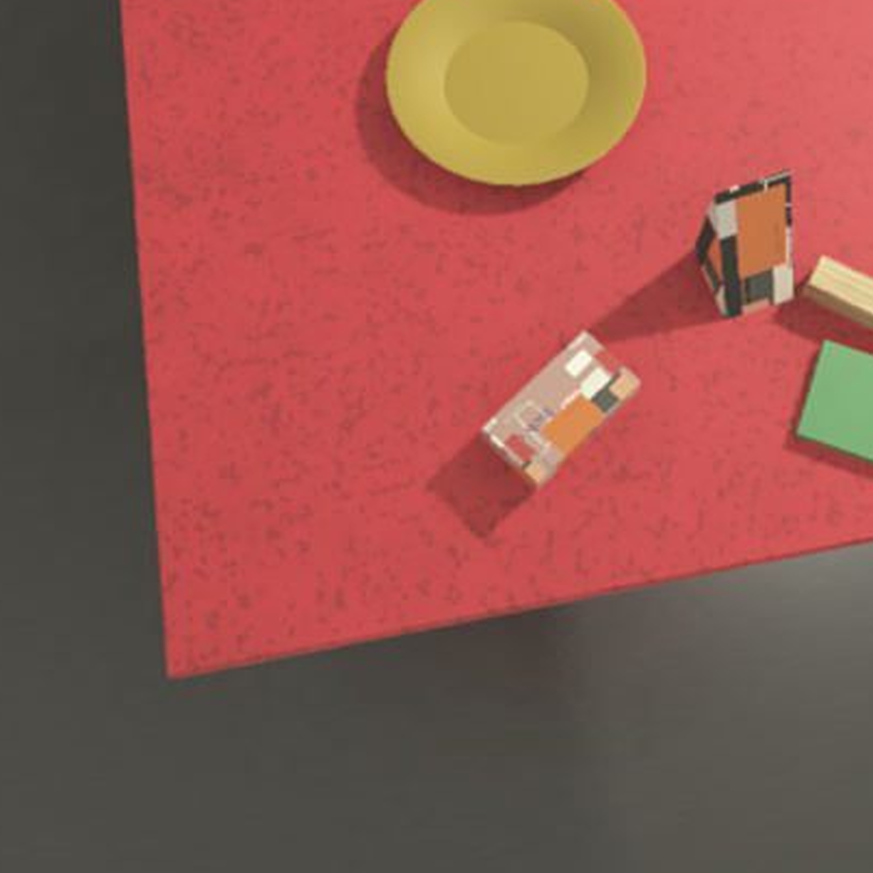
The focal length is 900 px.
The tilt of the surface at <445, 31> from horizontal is 20°.
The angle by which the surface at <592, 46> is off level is 22°.
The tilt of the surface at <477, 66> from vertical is 90°.
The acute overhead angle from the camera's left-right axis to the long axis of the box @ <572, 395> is 43°.
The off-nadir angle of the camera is 15°.
